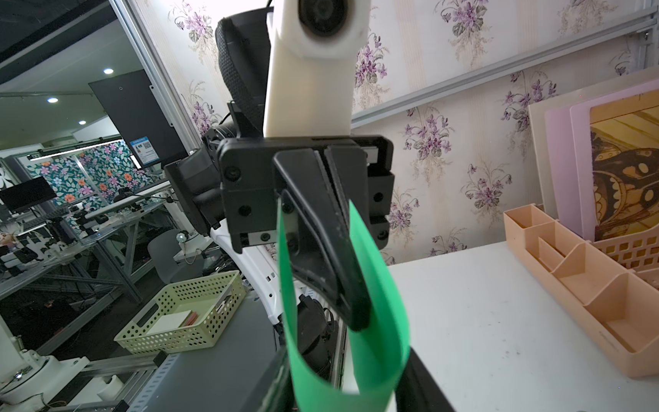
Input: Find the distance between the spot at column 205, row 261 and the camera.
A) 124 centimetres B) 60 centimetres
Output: A
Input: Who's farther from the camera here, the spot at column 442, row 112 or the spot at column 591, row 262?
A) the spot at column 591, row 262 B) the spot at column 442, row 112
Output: B
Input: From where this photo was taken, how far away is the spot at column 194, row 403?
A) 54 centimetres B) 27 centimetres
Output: A
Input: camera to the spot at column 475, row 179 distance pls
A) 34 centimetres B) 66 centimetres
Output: B
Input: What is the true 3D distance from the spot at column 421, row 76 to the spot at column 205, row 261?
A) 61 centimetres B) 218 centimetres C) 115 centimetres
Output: C
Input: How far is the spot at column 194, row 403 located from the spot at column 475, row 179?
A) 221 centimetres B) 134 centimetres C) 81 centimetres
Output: C
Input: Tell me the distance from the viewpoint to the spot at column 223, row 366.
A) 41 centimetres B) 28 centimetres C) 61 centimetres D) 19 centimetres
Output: C
